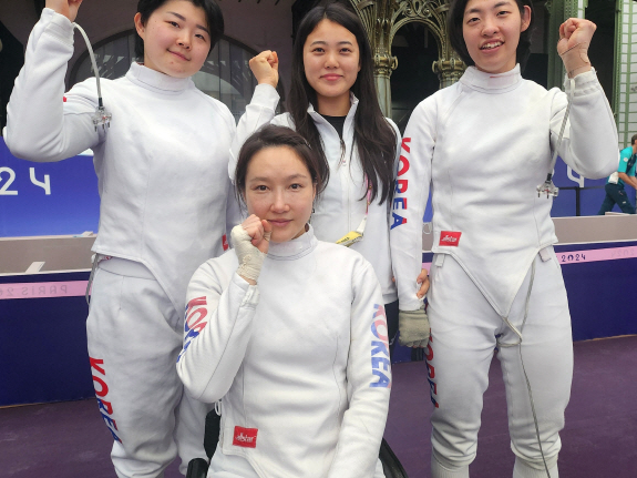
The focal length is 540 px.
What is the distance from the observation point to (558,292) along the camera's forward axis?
162 centimetres

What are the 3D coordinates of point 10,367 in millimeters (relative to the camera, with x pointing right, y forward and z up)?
(-1671, 3021, -696)

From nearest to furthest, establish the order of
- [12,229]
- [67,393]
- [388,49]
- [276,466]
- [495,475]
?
[276,466], [495,475], [67,393], [12,229], [388,49]

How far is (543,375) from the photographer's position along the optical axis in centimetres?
159

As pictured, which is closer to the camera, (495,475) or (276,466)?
(276,466)

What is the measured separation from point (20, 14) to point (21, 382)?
31.3ft

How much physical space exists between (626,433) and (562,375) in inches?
58.1

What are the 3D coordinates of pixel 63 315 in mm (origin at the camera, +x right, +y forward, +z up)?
(-1399, 3039, -418)

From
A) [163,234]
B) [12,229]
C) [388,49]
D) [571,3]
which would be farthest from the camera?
[571,3]

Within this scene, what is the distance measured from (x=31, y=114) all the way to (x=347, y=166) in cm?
87

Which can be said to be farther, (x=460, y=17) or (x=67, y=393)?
(x=67, y=393)

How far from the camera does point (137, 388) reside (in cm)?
152

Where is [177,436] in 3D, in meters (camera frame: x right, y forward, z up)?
(-0.42, 1.67, -0.59)

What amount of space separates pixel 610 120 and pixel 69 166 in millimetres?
4071

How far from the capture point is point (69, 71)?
33.3 feet

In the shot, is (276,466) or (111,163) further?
(111,163)

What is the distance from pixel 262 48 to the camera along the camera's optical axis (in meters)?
12.1

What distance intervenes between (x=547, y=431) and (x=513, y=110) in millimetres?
970

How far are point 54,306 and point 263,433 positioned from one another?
217cm

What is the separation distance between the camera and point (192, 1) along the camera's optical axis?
1526 mm

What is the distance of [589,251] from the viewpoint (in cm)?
290

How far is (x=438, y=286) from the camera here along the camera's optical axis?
165cm

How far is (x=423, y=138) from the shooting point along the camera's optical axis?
1.68 metres
